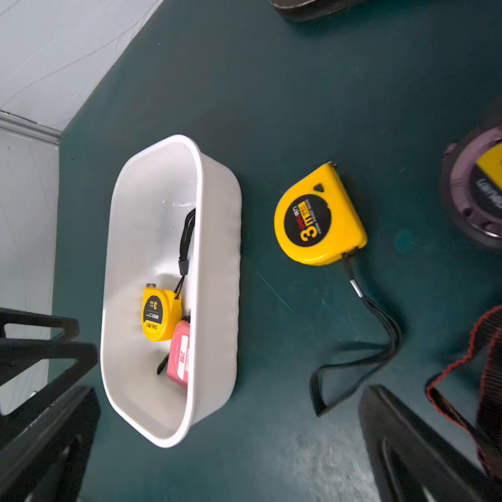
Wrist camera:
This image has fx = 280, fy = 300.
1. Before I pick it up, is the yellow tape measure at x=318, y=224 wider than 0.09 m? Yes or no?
No.
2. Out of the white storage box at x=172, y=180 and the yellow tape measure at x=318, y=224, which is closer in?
The yellow tape measure.
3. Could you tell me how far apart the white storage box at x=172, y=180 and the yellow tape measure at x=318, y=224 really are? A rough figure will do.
21 cm.
